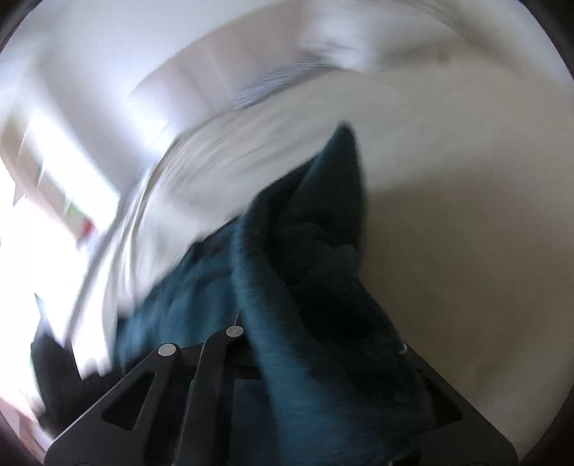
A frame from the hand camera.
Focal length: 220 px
how about pixel (406,291), is it farther than 200 millimeters from the camera
A: Yes
B: No
-> B
I want to know how far the bed at pixel (466,233) is from pixel (185,233).
A: 636 millimeters
B: 368 millimeters
C: 1099 millimeters
-> B
Distance of the bed at pixel (466,233) from the lens?
A: 284 millimeters
B: 51 millimeters
C: 90 millimeters
D: 160 millimeters
-> D
Estimate the real-world distance between pixel (97,243) and pixel (406,291).
A: 2830 millimeters
B: 1738 millimeters
-> B
What depth would a depth sensor at the camera report for pixel (97,243)?
A: 613 millimeters
B: 2152 millimeters
C: 1149 millimeters
-> C
